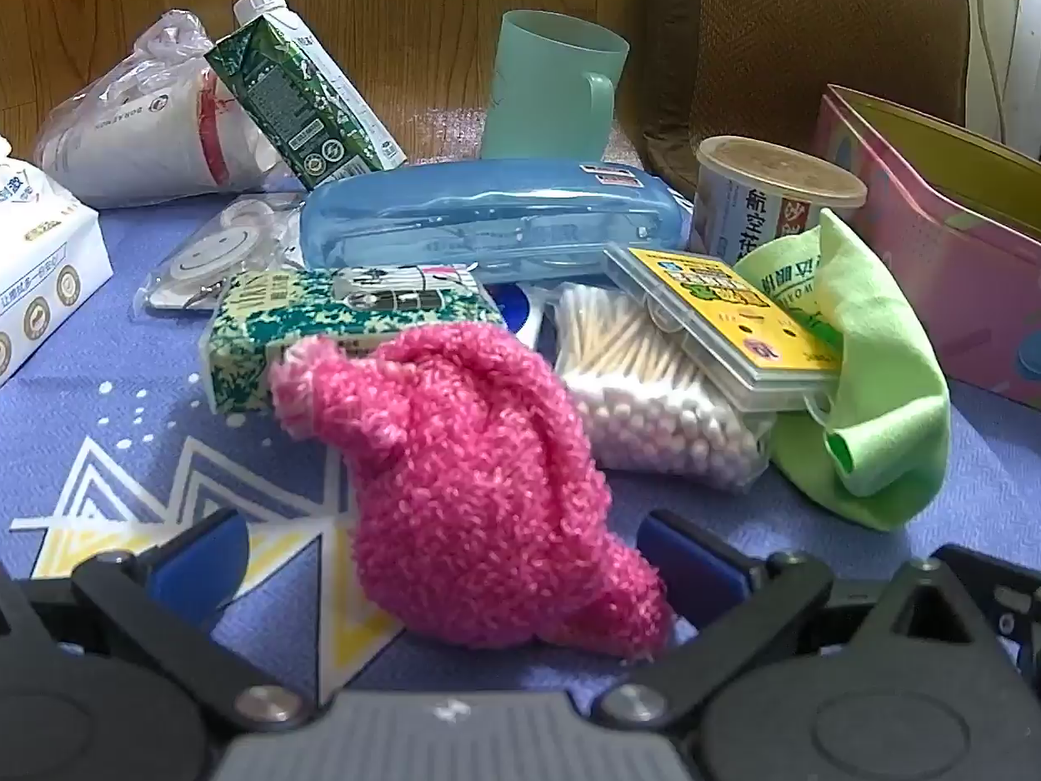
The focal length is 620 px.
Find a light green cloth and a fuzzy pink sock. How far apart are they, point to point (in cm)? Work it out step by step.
Light green cloth: pixel (862, 376), depth ≈ 13.5 cm
Fuzzy pink sock: pixel (478, 468), depth ≈ 10.2 cm
Offset across the image ≈ 10.2 cm
Depth offset = 13.5 - 10.2 = 3.3 cm
Total distance = √(offset across the image² + depth offset²) = √(10.2² + 3.3²) = 10.7 cm
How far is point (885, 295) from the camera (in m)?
0.138
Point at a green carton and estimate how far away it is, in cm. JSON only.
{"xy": [303, 92], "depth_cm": 29.3}
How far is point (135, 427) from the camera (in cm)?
18.3
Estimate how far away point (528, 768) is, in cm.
5.0
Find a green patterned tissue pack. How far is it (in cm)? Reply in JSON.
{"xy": [337, 317], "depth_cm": 15.3}
